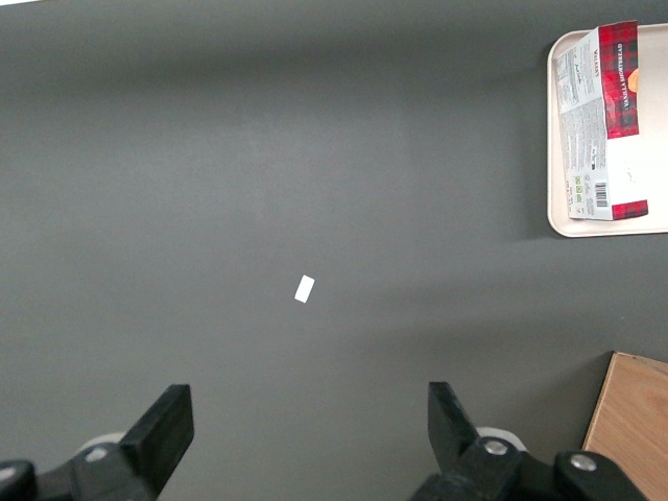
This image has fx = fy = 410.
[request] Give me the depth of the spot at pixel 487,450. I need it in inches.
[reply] About 3.8 inches
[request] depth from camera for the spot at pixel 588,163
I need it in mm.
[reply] About 473 millimetres
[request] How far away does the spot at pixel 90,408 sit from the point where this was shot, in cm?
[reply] About 61.3 centimetres
